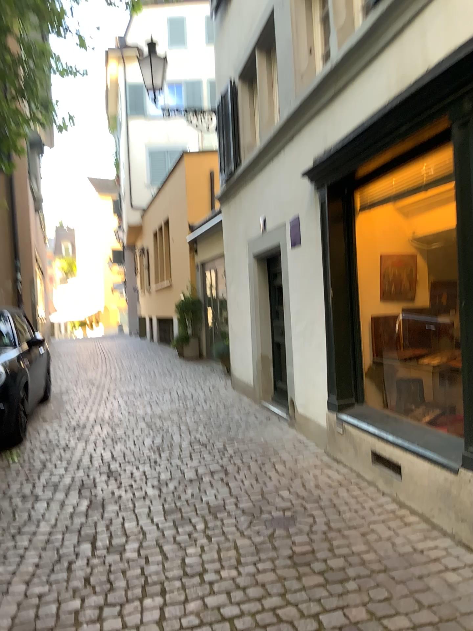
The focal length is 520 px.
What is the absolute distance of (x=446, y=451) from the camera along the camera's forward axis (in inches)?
111

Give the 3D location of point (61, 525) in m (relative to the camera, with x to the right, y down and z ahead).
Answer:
(-1.05, 1.31, 3.18)

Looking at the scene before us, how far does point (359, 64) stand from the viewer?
3.53 metres

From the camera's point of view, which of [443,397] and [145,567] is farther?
[443,397]

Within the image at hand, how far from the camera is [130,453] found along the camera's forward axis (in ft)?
15.0

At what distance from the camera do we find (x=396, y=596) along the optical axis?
219cm

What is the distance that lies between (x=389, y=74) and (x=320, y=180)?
3.61ft

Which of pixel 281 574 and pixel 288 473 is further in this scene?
pixel 288 473

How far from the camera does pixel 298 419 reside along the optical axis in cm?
495

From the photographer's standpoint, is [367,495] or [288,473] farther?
[288,473]

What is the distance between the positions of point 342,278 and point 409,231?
636mm

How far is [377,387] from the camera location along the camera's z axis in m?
4.29

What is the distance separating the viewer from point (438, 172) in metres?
3.24

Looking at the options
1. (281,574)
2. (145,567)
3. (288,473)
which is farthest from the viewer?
(288,473)

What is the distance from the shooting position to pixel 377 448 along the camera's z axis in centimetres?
352

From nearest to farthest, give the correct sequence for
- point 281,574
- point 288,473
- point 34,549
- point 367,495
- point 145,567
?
point 281,574
point 145,567
point 34,549
point 367,495
point 288,473

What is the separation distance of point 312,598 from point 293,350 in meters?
2.85

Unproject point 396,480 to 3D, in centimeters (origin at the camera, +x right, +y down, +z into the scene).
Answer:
(101, 108, 329)

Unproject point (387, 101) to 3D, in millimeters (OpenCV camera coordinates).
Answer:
(896, -1228, 3107)

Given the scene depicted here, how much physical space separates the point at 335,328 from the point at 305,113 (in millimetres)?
1815

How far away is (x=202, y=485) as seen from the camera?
12.0ft

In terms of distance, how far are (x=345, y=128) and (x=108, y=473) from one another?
3.14 metres

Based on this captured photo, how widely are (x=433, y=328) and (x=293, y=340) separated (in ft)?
4.13
